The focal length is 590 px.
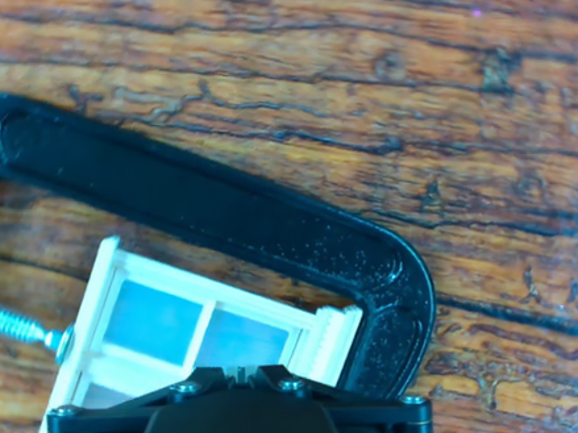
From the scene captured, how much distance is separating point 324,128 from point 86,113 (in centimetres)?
13.2

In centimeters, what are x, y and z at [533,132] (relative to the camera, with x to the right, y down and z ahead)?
(13.5, -4.6, 34.1)

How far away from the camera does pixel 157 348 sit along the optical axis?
33.6cm

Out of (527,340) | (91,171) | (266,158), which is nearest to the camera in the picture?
(91,171)

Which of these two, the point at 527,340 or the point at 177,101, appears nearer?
the point at 177,101

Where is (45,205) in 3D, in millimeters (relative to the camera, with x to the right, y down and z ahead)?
(-136, -6, 324)

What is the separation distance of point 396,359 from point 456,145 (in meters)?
0.123

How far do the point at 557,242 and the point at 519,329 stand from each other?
0.177 feet

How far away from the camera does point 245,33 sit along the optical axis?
323 mm

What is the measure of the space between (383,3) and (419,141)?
0.077 m

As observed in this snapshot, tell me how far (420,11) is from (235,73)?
10.5 cm

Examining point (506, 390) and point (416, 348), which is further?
point (506, 390)

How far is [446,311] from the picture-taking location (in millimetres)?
350

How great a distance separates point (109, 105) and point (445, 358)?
239 millimetres

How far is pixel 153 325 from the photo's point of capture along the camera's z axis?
1.097 ft

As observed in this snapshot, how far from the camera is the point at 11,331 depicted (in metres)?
0.311

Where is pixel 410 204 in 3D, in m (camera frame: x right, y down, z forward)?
(0.068, -0.007, 0.341)

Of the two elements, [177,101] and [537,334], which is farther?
[537,334]

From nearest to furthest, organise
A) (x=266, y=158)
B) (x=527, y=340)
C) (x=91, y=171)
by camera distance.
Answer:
1. (x=91, y=171)
2. (x=266, y=158)
3. (x=527, y=340)

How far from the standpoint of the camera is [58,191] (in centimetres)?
31.1

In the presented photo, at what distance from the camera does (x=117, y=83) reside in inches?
12.61

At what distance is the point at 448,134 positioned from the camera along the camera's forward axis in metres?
0.338

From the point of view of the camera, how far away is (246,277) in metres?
0.338
